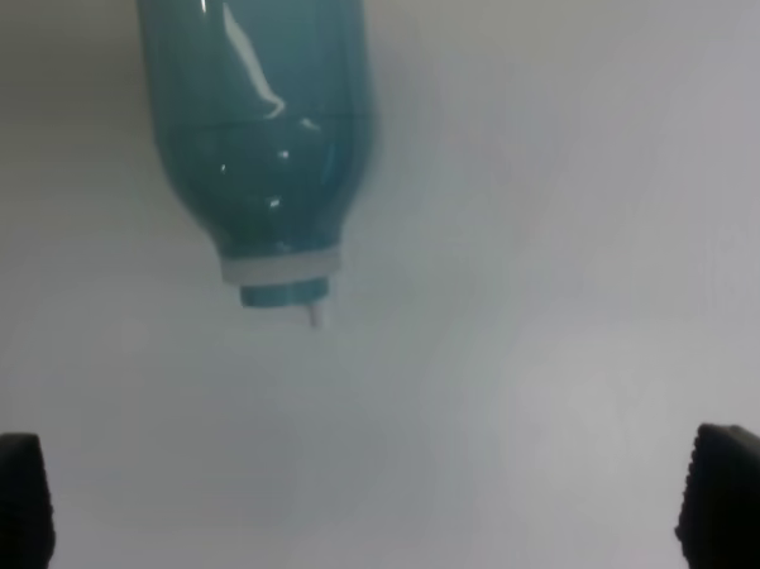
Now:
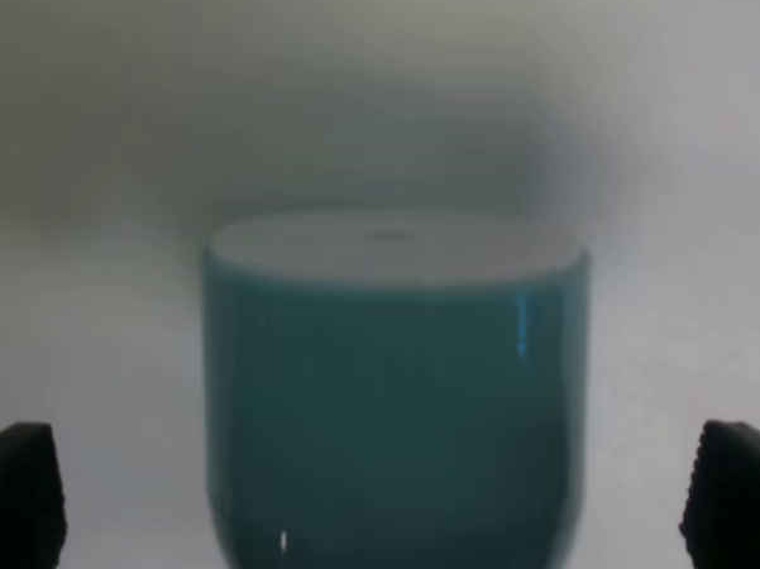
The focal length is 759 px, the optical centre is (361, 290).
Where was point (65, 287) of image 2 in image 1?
[64, 115]
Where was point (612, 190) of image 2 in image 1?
[411, 20]
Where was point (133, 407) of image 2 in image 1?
[115, 195]
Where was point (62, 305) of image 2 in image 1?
[63, 128]
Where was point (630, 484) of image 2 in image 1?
[449, 218]
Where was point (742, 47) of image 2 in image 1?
out of view
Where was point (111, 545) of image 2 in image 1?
[108, 296]
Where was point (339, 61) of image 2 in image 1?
out of view
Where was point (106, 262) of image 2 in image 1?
[90, 95]
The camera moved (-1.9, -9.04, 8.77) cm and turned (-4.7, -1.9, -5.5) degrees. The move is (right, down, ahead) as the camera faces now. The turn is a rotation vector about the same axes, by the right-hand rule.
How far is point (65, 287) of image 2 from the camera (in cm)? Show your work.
Match in image 1: (64, 115)
Lens distortion: small
With the camera's turn undone = (64, 115) rotated by (4.7, 1.9, 5.5) degrees = (107, 24)
Parallax in y = 24 - 287 = -263 px
Pixels from centre = 24 - 290 = -266 px
Depth = (focal length * move down - pixels from centre * move ahead) / parallax = (759 * (-9.04) - (-266) * 8.77) / (-263) = (-6861.36 - (-2332.82)) / (-263) = -4528.54 / (-263) = 17.2 cm
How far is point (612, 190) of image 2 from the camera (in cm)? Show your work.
Match in image 1: (411, 20)
Lens distortion: small
With the camera's turn undone = (411, 20) rotated by (4.7, 1.9, 5.5) degrees = (468, -46)
Parallax in y = -46 - 190 = -236 px
Pixels from centre = -46 - 290 = -336 px
Depth = (focal length * move down - pixels from centre * move ahead) / parallax = (759 * (-9.04) - (-336) * 8.77) / (-236) = (-6861.36 - (-2946.72)) / (-236) = -3914.64 / (-236) = 16.6 cm
